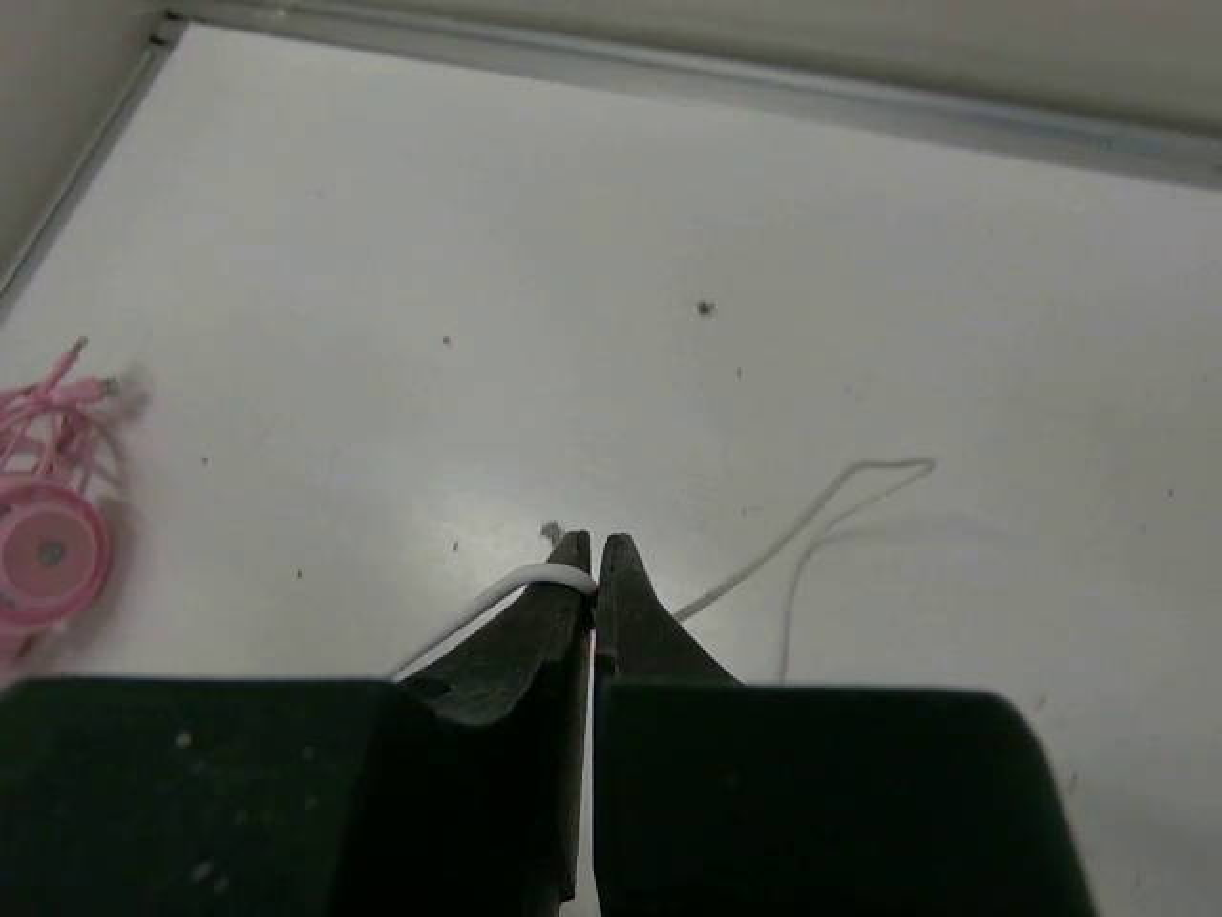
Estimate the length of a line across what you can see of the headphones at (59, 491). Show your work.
Physical size ≈ 18.9 cm
Opposite edges: (59, 358), (59, 623)
Size in pixels = 623 - 358 = 265 px
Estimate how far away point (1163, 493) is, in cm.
36.9
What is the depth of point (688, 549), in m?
0.423
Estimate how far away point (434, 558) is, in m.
0.462
